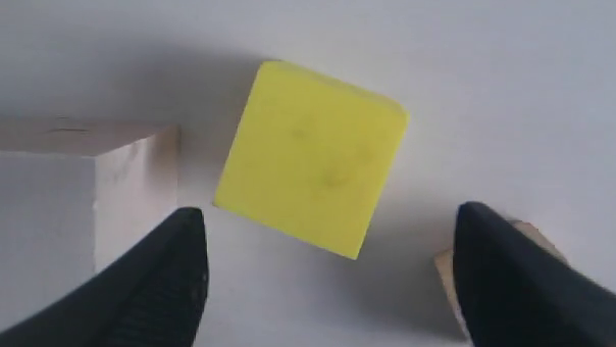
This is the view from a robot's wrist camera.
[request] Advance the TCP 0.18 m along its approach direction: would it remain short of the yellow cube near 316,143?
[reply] no
